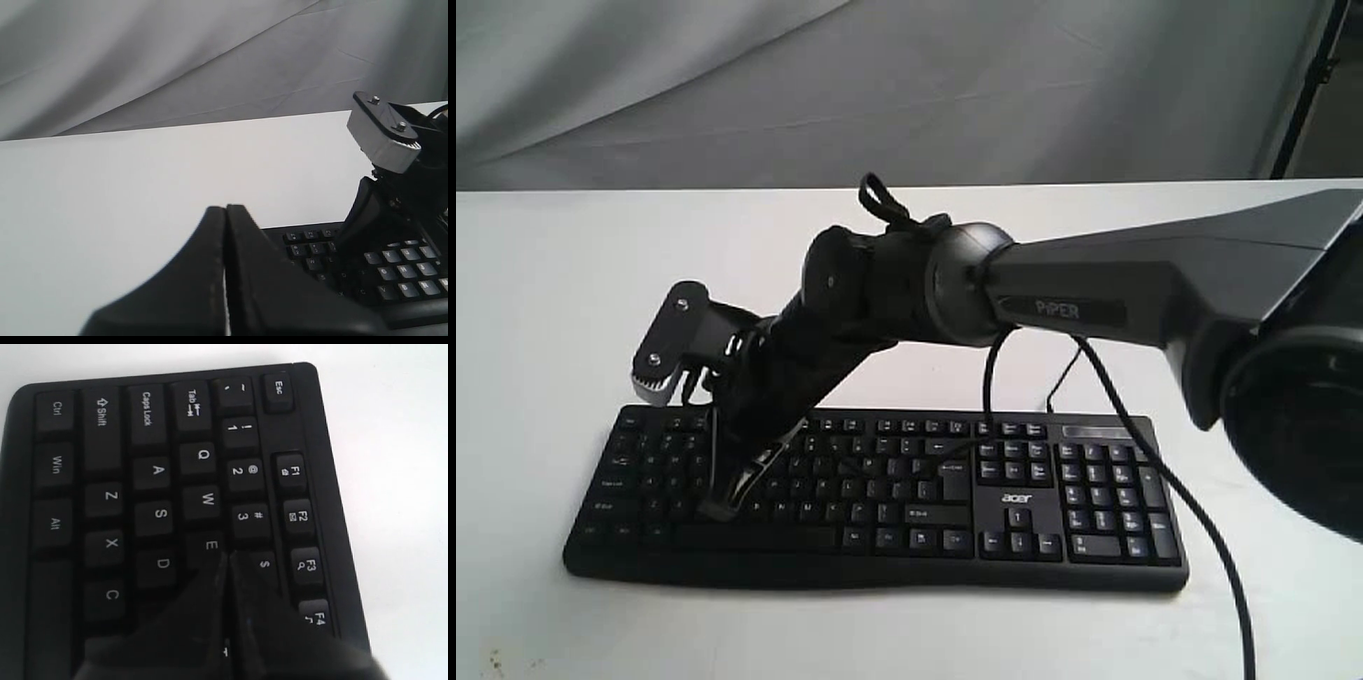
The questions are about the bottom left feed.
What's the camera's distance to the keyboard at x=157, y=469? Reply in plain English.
The keyboard at x=157, y=469 lies at roughly 13.9 cm from the camera.
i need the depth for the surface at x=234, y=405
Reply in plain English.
The camera sees the surface at x=234, y=405 at a depth of 14.7 cm.
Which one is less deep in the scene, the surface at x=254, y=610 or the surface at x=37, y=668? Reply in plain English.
When the surface at x=254, y=610 and the surface at x=37, y=668 are compared by distance to the camera, the closer is the surface at x=254, y=610.
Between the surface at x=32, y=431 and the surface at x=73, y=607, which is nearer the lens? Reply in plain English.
Between the surface at x=73, y=607 and the surface at x=32, y=431, the one more in the foreground is the surface at x=73, y=607.
